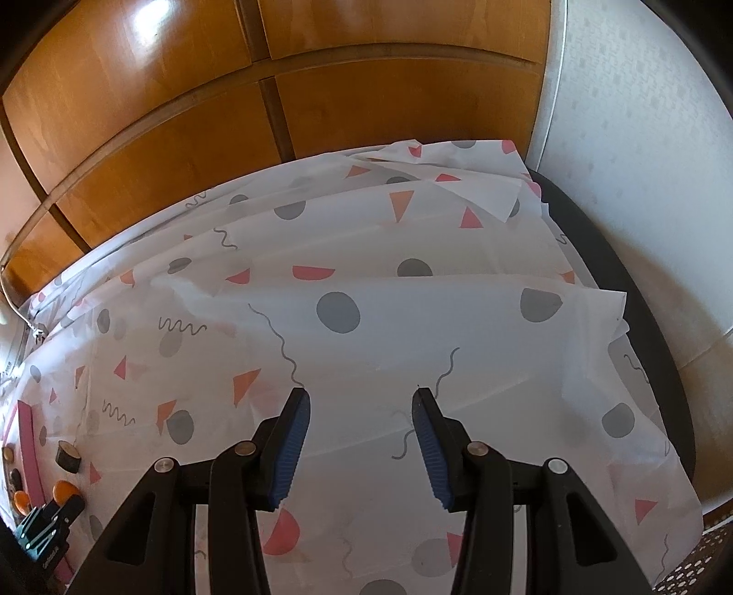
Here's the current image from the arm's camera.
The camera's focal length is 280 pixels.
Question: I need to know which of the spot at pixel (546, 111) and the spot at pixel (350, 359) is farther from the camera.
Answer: the spot at pixel (546, 111)

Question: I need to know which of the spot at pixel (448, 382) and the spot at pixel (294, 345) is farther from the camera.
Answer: the spot at pixel (294, 345)

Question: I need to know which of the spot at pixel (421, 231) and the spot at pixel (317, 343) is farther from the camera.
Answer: the spot at pixel (421, 231)

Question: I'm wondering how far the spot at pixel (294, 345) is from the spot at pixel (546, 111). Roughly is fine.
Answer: 49 centimeters

